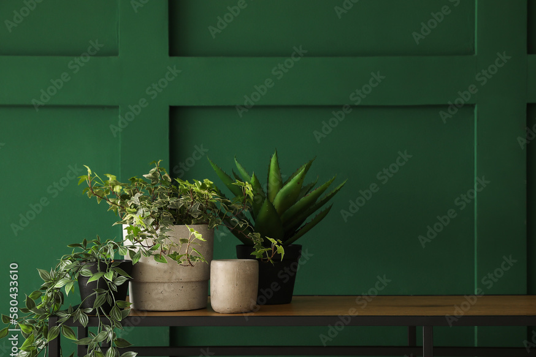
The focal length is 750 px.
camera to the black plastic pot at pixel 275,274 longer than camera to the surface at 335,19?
nope
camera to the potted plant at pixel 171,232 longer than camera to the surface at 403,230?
nope
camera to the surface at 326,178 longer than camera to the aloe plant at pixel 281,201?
yep
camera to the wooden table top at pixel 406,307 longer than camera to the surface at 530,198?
nope
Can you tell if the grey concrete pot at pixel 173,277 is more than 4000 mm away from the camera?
nope
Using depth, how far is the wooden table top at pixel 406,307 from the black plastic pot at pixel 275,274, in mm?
Around 293 mm.
